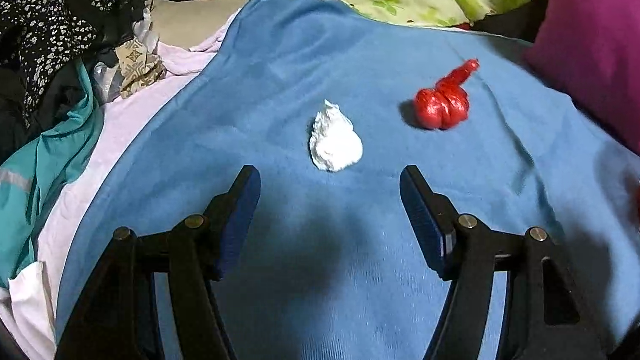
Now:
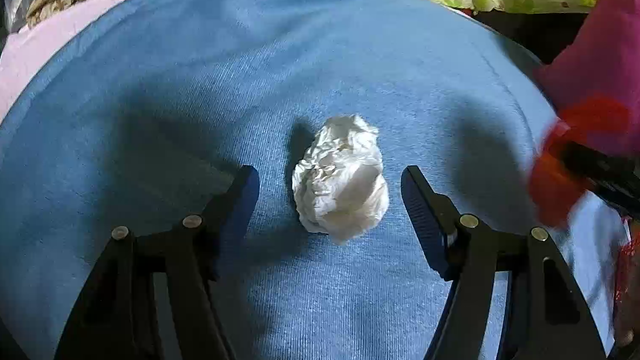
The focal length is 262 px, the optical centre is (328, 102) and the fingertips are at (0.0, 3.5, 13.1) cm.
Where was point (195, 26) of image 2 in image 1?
[251, 84]
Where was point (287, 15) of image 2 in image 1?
[308, 66]
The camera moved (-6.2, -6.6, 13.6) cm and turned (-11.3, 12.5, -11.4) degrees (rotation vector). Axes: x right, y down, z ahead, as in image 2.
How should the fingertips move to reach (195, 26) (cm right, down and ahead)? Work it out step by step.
Same point in image 1: (251, 84)
Lens distortion: too large to triangulate
Depth by eye ≈ 22.1 cm
Right of the camera ≈ -12.8 cm
Down from the camera ≈ -7.3 cm
From the fingertips = (right, down, depth) − fingertips = (-12.8, -7.3, 22.1) − (0.0, 3.5, 13.1) = (-12.8, -10.8, 9.0) cm
Is that point where the fingertips would close? no
